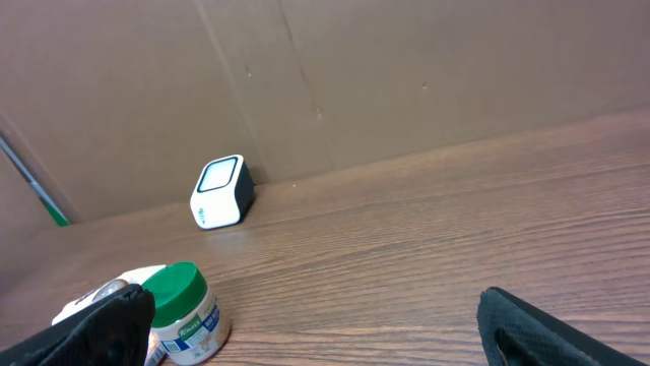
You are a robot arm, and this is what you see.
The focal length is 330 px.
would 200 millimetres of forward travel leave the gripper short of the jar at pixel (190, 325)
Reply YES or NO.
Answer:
NO.
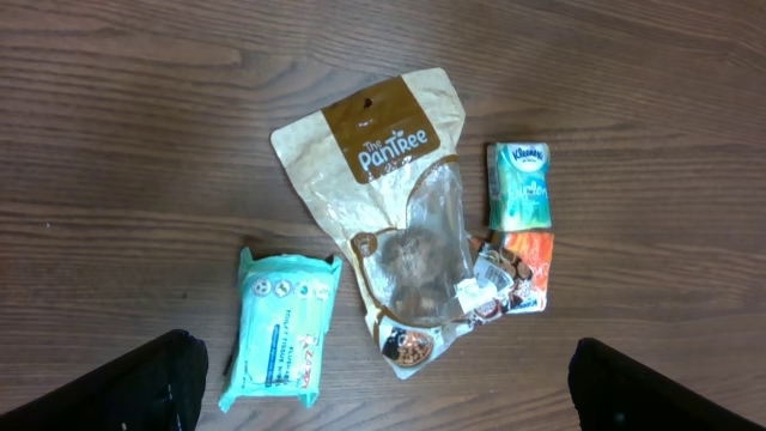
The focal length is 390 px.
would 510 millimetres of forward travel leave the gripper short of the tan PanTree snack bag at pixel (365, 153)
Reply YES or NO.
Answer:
NO.
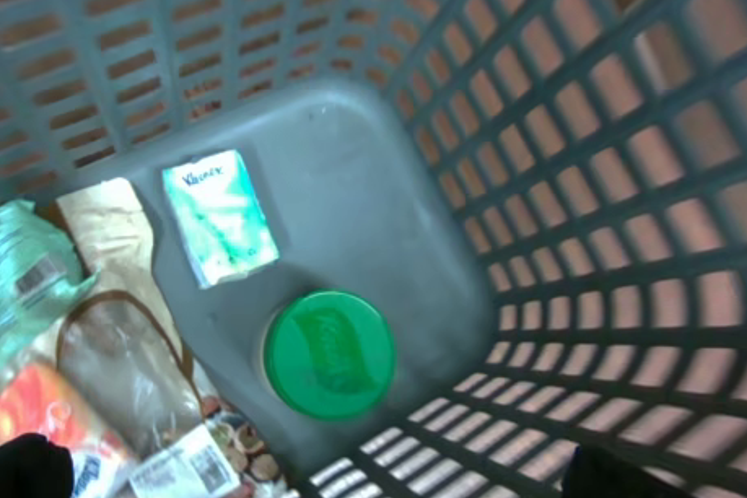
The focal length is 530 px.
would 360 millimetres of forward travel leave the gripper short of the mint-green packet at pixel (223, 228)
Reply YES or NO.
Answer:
NO.
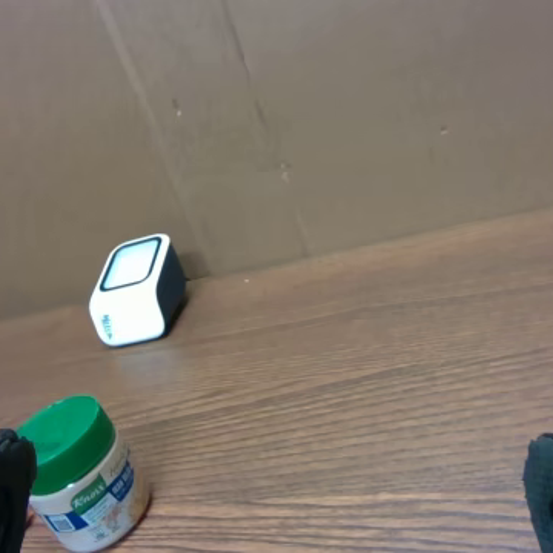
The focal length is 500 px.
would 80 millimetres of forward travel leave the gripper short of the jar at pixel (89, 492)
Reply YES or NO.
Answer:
YES.
